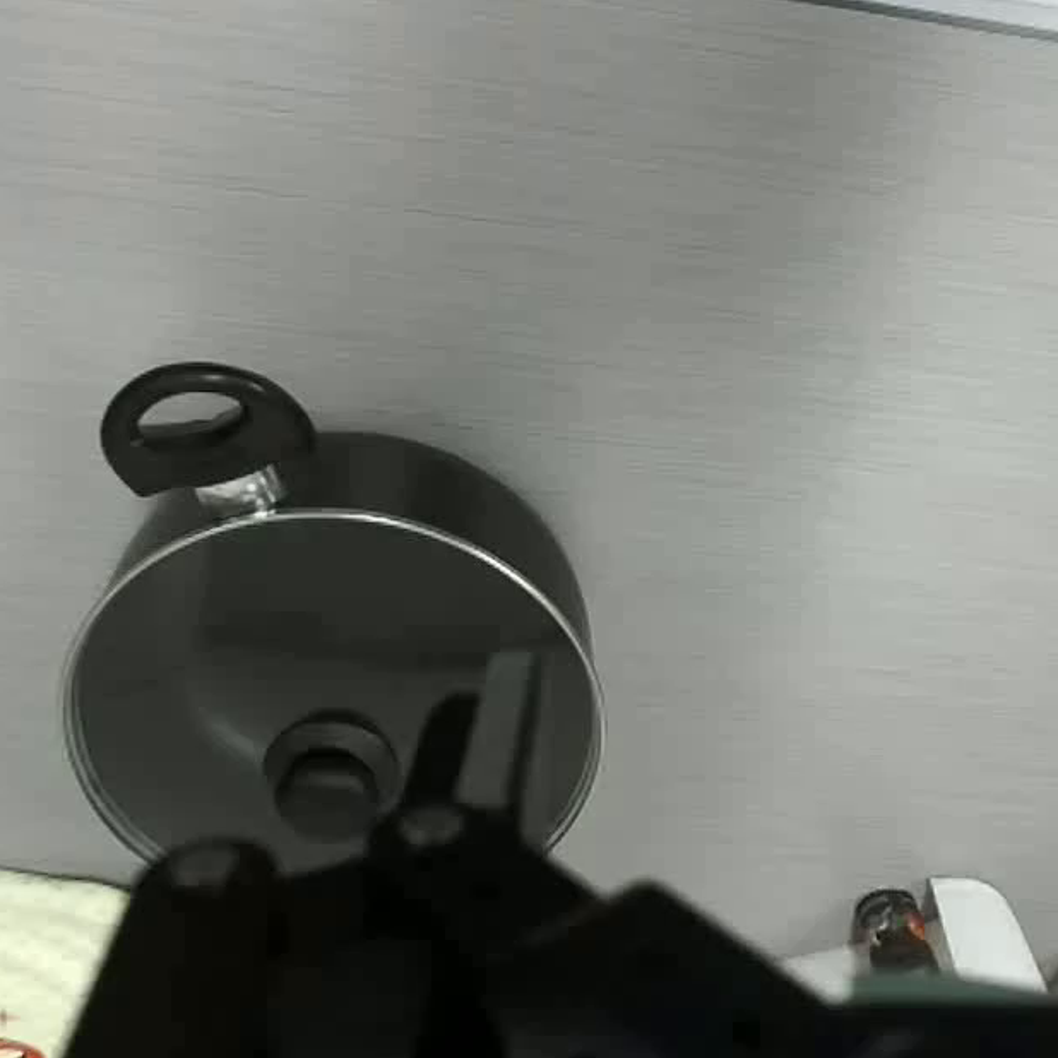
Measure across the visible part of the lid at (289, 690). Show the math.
Physical span ≈ 23.9 cm
Edge pixels: (67, 715), (588, 658)
Span in the image = √((588 - 67)² + (715 - 658)²) = 524 px
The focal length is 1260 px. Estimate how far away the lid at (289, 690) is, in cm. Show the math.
Distance = focal length × physical span / span in the image = 1260 × 23.9 / 524 = 57.5 cm
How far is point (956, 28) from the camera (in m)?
0.544
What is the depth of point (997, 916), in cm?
81.0
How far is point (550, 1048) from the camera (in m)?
0.096
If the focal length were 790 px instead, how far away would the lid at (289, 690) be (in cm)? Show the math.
Distance = focal length × physical span / span in the image = 790 × 23.9 / 524 = 36.0 cm
